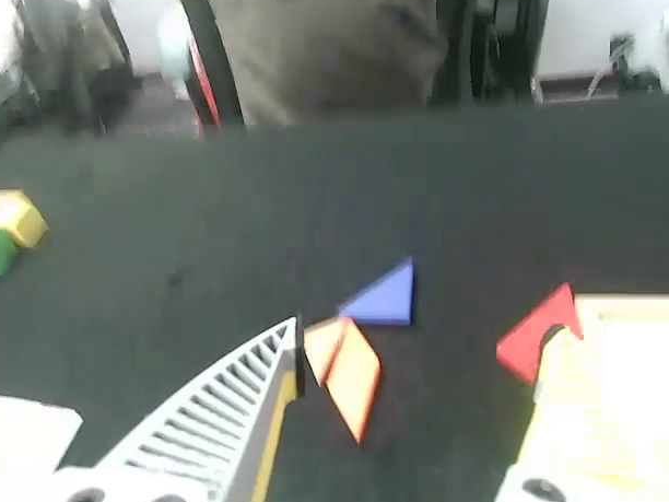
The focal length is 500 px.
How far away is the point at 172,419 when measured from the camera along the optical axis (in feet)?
0.301

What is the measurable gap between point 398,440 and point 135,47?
1.778 metres

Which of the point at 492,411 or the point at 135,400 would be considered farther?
the point at 135,400

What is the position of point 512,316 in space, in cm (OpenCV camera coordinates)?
(11.7, 4.3, 33.0)

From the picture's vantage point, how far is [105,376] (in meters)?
0.341

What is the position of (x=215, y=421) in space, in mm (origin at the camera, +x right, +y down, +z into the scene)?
(-22, 31, 92)

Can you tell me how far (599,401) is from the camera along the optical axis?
0.098m

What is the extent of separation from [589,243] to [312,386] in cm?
22.4

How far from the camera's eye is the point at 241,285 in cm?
38.4

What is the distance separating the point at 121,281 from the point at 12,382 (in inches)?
4.01

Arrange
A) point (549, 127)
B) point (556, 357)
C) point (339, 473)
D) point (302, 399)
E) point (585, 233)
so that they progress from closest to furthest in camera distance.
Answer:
1. point (556, 357)
2. point (339, 473)
3. point (302, 399)
4. point (585, 233)
5. point (549, 127)

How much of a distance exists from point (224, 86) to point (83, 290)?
0.450 metres

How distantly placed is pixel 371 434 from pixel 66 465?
184 mm

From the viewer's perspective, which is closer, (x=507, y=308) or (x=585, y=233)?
(x=507, y=308)

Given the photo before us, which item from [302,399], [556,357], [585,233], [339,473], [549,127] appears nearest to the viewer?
[556,357]

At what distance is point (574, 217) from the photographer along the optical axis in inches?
15.12

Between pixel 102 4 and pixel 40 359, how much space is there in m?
1.523

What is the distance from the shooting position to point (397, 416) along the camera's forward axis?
29.4 cm

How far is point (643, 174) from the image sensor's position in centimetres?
40.6

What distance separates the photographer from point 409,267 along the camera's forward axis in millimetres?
368

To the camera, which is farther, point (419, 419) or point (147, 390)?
point (147, 390)

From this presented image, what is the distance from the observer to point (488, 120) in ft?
1.616

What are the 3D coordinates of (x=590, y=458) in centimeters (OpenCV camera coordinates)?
(4.3, 3.5, 8.5)
